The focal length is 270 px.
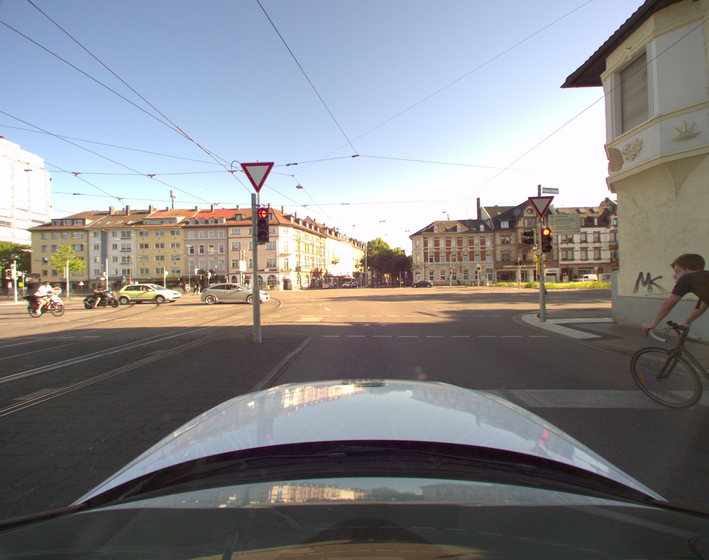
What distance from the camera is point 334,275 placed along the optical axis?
262 ft

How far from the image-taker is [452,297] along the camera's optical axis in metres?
20.3

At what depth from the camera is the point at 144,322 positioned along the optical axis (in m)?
9.90

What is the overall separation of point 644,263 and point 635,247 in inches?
19.7

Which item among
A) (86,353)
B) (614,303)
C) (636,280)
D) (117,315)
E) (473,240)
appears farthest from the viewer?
(473,240)

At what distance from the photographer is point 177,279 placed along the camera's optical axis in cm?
5694

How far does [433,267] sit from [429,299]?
40147mm

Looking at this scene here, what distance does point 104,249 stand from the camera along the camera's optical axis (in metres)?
58.4

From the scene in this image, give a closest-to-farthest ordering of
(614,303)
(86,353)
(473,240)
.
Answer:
1. (86,353)
2. (614,303)
3. (473,240)

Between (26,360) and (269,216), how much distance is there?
526 centimetres

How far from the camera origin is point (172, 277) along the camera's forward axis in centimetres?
5688

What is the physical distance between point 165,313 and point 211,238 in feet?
171

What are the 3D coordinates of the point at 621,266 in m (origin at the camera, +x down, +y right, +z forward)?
(-0.34, 7.38, 7.49)

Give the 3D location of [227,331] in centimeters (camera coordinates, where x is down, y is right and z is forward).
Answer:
(152, -385, 773)

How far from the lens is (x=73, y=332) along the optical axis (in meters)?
8.08

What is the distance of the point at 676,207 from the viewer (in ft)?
20.2

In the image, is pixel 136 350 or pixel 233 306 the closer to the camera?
pixel 136 350

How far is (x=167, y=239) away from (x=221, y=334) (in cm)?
6476

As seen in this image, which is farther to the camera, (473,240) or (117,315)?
(473,240)

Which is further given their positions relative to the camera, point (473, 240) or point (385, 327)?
point (473, 240)

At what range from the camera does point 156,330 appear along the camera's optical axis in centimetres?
811

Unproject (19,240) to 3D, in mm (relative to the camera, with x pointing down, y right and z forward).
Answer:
(-10793, -97304, 75884)

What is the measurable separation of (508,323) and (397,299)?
10.2 meters
